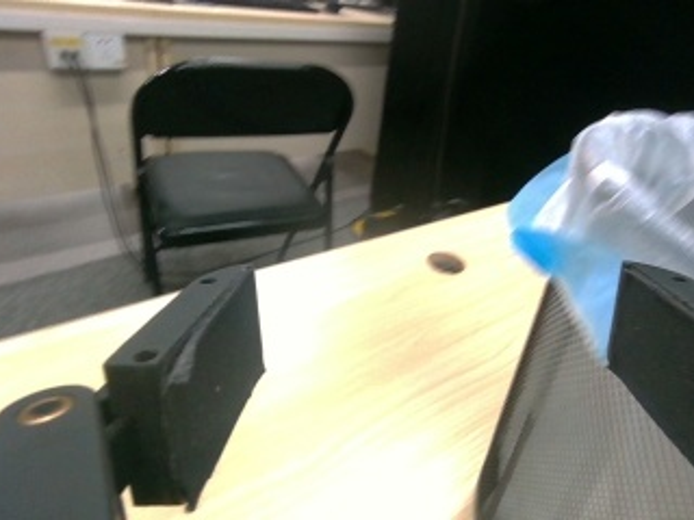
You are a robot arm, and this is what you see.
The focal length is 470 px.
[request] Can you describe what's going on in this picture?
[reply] Dark gripper fingers reach in over a pale wooden table, with a grey mesh-textured container on the right that has blue and clear plastic at its top. Behind the table, a black padded seat with a metal frame stands on a grey floor near a wall with a power outlet and a hanging cable. A large black object fills the upper right of the background.
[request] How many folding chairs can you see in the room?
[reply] Just one.
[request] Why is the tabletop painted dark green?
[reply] The tabletop isn't dark green; it has a light wood-grain finish.
[request] The spot at pixel 124,102 further away than the spot at pixel 174,202?
[reply] yes
